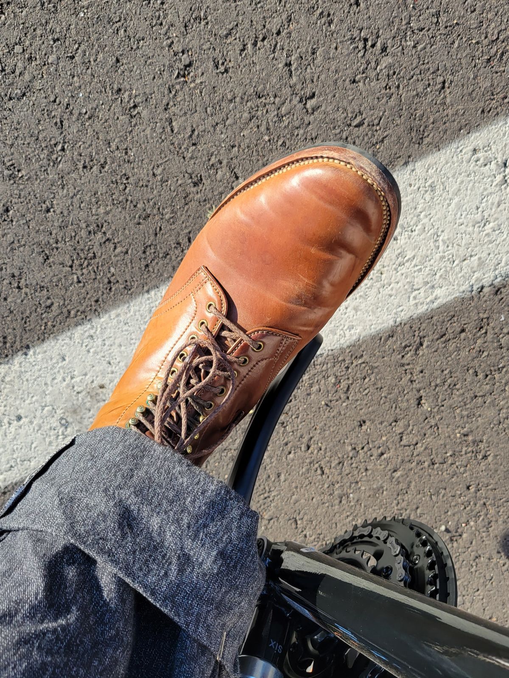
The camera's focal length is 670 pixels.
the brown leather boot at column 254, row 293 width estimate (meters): 0.100
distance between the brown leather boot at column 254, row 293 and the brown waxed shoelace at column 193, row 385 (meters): 0.074
